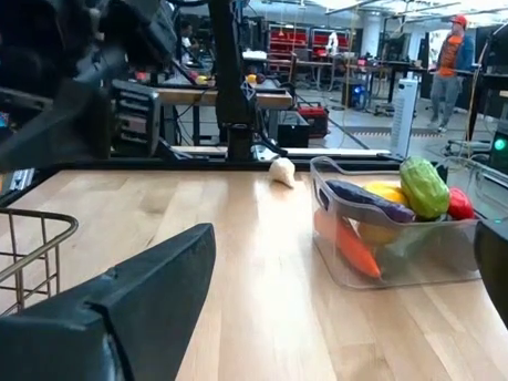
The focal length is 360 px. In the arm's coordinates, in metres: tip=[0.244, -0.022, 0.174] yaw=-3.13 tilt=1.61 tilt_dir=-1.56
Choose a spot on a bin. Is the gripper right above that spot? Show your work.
Bin: pixel (417, 253)
Spot straight below the gripper: below the image
Gap right in the image: about 0.126 m
Gap up in the image: about 0.254 m
Image right, in the arm's axes = (cos(yaw), sin(yaw)) = (cos(-3.13), sin(-3.13)) = (-1.000, -0.012)
Image up, in the arm's axes = (-sin(yaw), cos(yaw)) = (0.012, -1.000)
Move = gap right * image right + gap up * image up = 0.126 * (-1.000, -0.012) + 0.254 * (0.012, -1.000) = (-0.123, -0.256) m
New position = tip + move = (0.244, -0.022) + (-0.123, -0.256) = (0.121, -0.278) m
Length of the move = sqrt((-0.123)^2 + (-0.256)^2) = 0.284 m
Lined up (within 0.02 m)? 0.284 >= 0.02, so no
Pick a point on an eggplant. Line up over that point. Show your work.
Eggplant: pixel (373, 198)
Spot straight below the gripper: below the image
Gap right in the image: about 0.076 m
Gap up in the image: about 0.289 m
Image right, in the arm's axes = (cos(yaw), sin(yaw)) = (cos(-3.13), sin(-3.13)) = (-1.000, -0.012)
Image up, in the arm's axes = (-sin(yaw), cos(yaw)) = (0.012, -1.000)
Move = gap right * image right + gap up * image up = 0.076 * (-1.000, -0.012) + 0.289 * (0.012, -1.000) = (-0.073, -0.290) m
New position = tip + move = (0.244, -0.022) + (-0.073, -0.290) = (0.171, -0.312) m
Length of the move = sqrt((-0.073)^2 + (-0.290)^2) = 0.299 m
Lined up before the move (within 0.02 m)? 0.299 >= 0.02, so no
